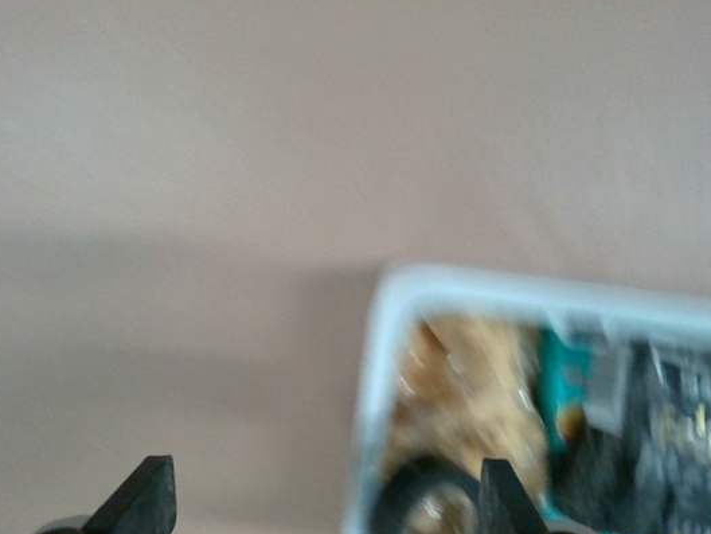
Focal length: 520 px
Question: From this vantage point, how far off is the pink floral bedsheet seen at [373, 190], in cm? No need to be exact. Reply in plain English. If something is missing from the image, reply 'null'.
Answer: null

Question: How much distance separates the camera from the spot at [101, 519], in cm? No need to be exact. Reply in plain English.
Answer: The camera is 11 cm from the spot at [101, 519].

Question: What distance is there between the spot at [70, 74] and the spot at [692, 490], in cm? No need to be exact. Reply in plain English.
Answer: Roughly 35 cm.

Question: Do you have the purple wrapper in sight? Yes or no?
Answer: no

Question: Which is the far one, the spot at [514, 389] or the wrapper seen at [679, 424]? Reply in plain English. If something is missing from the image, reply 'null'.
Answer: The spot at [514, 389] is further.

